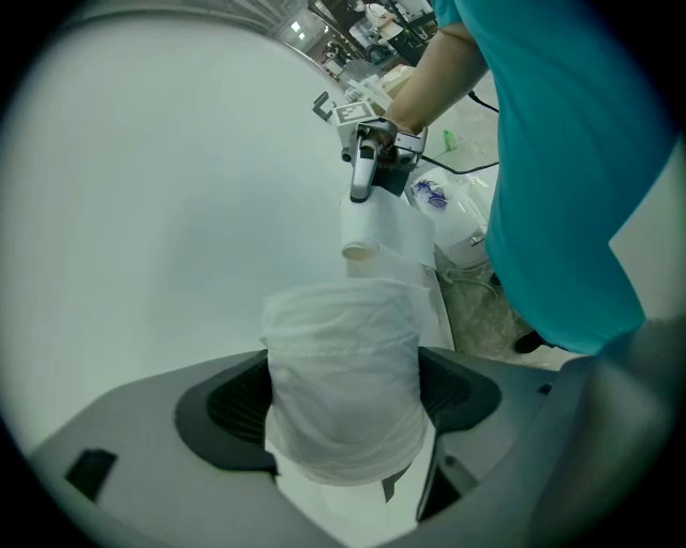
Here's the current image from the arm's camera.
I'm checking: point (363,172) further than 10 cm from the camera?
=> Yep.
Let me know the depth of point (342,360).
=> Around 7.4 cm.
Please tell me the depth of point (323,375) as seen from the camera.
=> Roughly 7.3 cm from the viewpoint.
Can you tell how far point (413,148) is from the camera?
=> Around 20.7 cm.
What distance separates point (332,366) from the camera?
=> I'd say 7.3 cm.
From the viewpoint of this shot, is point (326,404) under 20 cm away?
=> Yep.
